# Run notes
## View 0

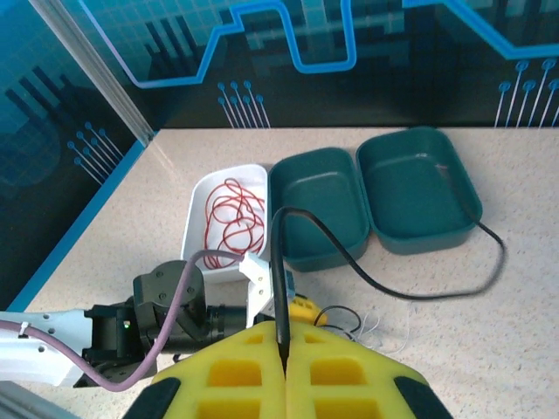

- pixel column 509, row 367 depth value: 42.7 cm
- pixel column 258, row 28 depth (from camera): 67.7 cm
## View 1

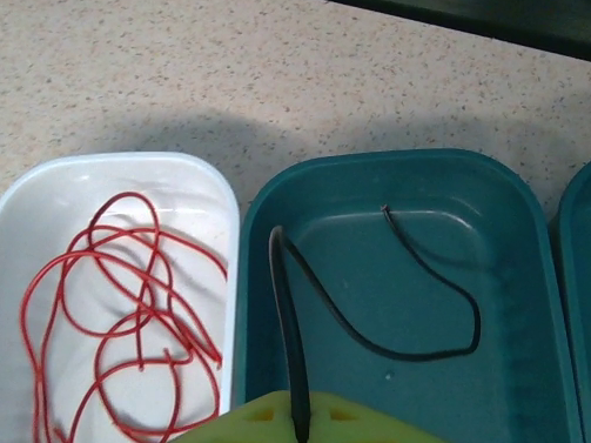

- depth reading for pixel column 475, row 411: 26.9 cm
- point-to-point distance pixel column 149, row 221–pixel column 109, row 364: 10.4 cm
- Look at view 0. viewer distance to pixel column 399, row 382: 6.0 cm
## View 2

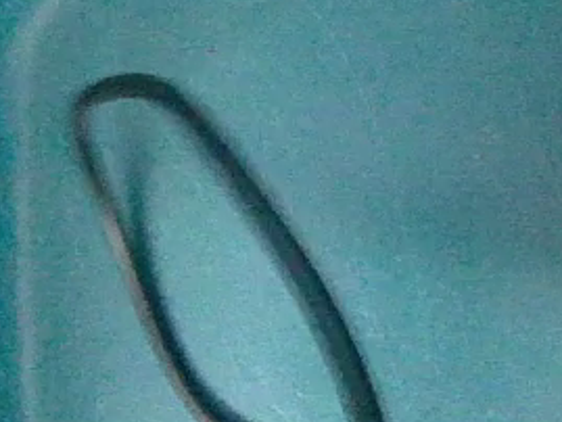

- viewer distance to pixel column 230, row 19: 15.2 cm
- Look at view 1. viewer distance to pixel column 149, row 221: 33.7 cm
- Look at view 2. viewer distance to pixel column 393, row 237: 14.7 cm
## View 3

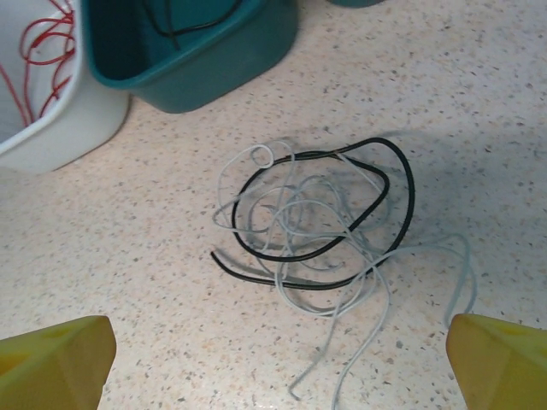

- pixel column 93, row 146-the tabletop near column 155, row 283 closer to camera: the tabletop near column 155, row 283
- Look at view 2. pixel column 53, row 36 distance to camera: 15.5 cm
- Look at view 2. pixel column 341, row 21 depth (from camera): 14.9 cm
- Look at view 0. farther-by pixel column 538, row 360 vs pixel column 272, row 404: 36.6 cm
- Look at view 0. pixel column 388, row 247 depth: 54.3 cm
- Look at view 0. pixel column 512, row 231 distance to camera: 53.1 cm
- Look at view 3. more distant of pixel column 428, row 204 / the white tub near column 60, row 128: the white tub near column 60, row 128
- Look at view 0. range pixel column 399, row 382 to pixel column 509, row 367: 48.2 cm
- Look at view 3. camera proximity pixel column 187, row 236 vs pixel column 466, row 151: pixel column 466, row 151
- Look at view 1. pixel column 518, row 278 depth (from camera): 26.3 cm
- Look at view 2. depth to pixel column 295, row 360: 15.0 cm
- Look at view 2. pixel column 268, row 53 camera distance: 15.2 cm
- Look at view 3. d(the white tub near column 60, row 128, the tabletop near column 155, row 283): 14.9 cm
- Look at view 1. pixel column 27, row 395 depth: 29.8 cm
